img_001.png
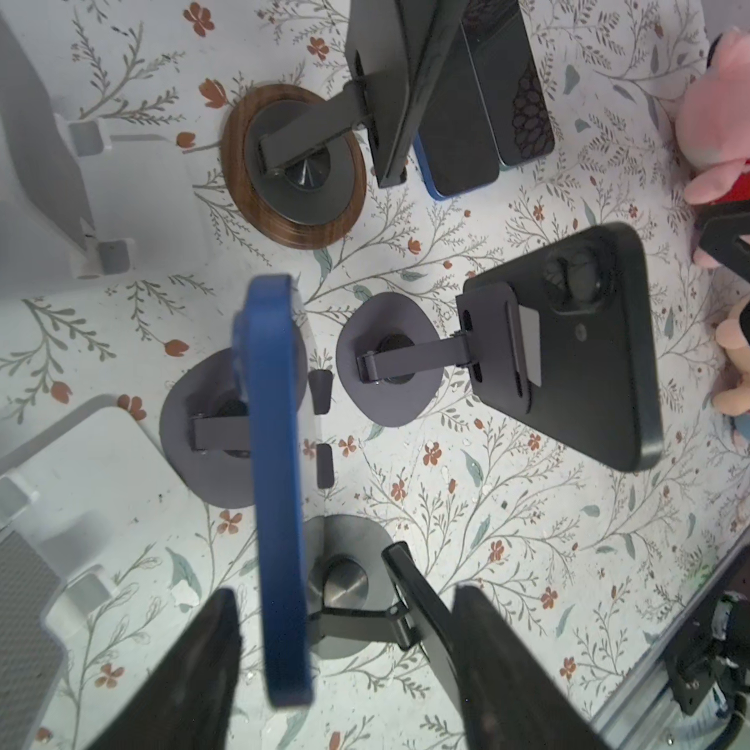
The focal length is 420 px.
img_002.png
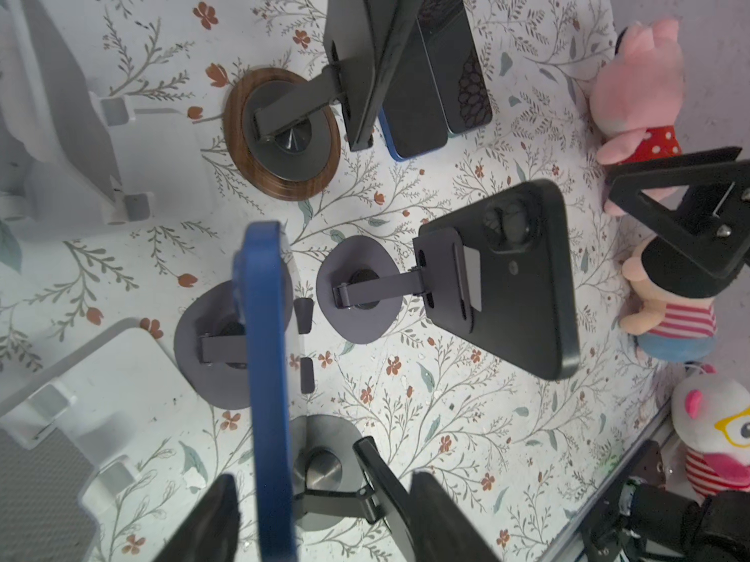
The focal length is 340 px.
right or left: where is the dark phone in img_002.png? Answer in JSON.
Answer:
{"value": "right"}
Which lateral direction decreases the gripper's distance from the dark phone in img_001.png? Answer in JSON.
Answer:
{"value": "right"}
